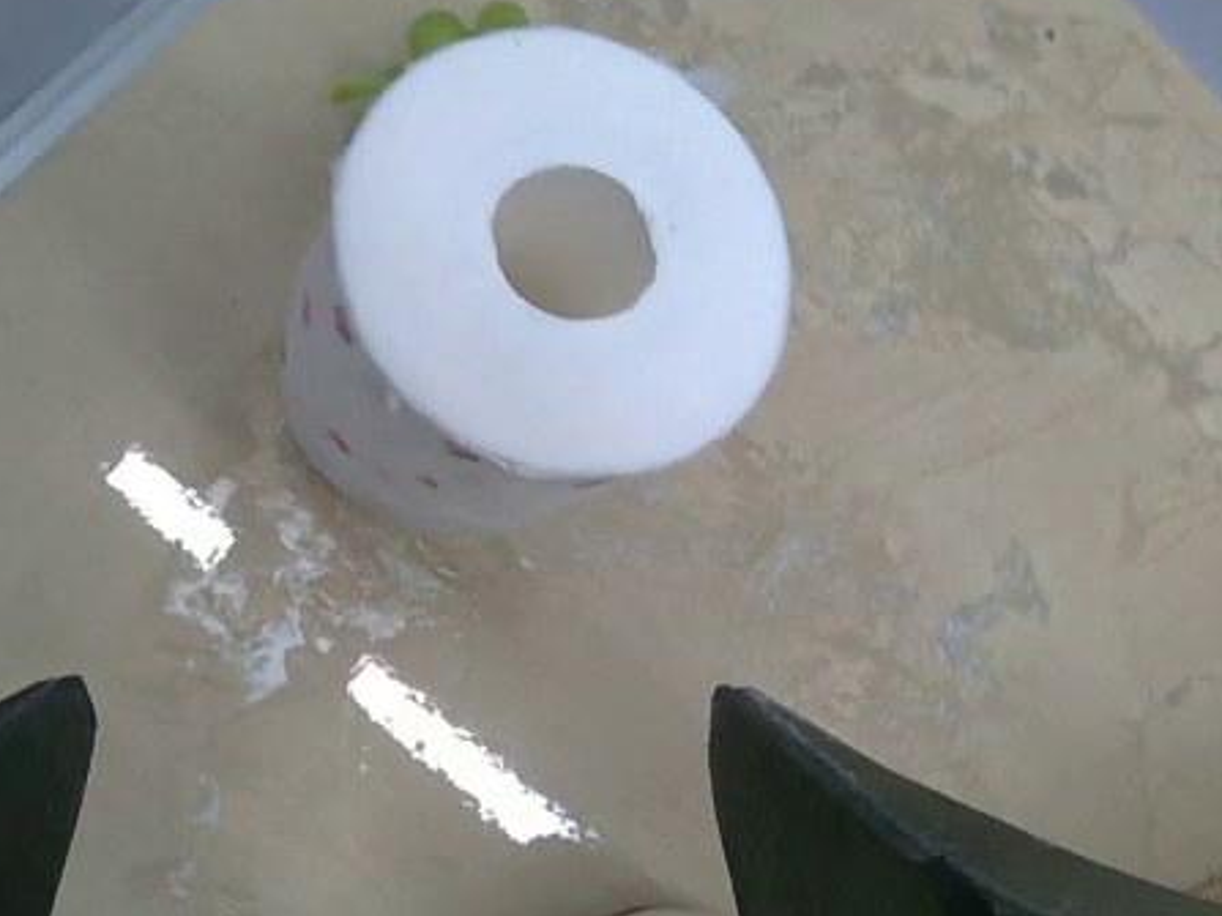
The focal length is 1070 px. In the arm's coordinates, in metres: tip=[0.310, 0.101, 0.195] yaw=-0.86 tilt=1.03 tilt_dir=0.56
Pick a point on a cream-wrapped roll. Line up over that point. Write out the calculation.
Cream-wrapped roll: at (507, 343)
Spot straight below the gripper: (269, 717)
Offset right in the image ≈ 0.038 m
Offset up in the image ≈ 0.079 m
Image right, in the arm's axes = (cos(yaw), sin(yaw)) = (cos(-0.86), sin(-0.86)) = (0.652, -0.758)
Image up, in the arm's axes = (-sin(yaw), cos(yaw)) = (0.758, 0.652)
Move = offset right × image right + offset up × image up = 0.038 × (0.652, -0.758) + 0.079 × (0.758, 0.652) = (0.085, 0.023) m
New position = tip + move = (0.310, 0.101) + (0.085, 0.023) = (0.395, 0.124) m
Distance to move = √(0.085² + 0.023²) = 0.088 m
Already lined up (within 0.02 m)? 0.088 ≥ 0.02, so no
